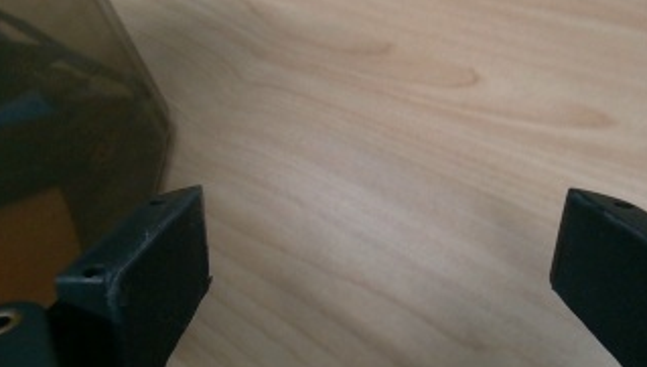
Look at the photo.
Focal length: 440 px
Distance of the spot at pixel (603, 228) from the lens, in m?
~0.08 m
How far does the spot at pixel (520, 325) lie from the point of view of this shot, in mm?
~123 mm
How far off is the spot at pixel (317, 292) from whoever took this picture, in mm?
~141 mm
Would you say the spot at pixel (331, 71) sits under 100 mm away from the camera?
no
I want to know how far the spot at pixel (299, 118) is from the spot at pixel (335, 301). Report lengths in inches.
~3 in
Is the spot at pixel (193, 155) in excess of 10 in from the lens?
no
